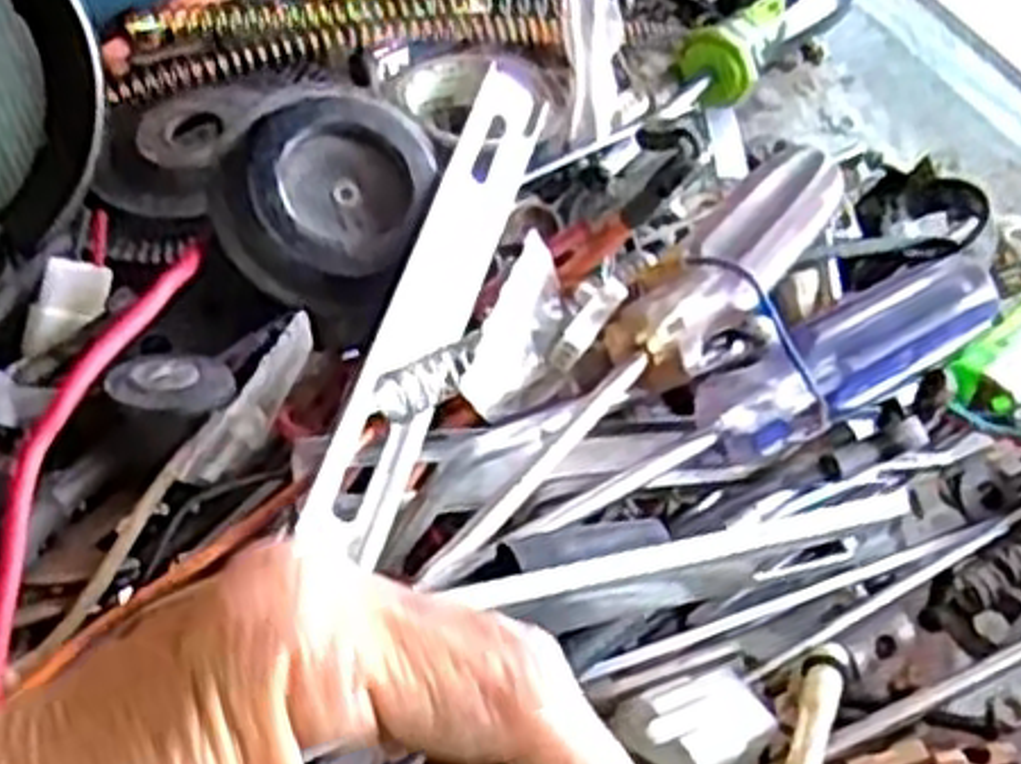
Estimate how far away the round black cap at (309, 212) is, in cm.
36.2
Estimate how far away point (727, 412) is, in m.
0.338
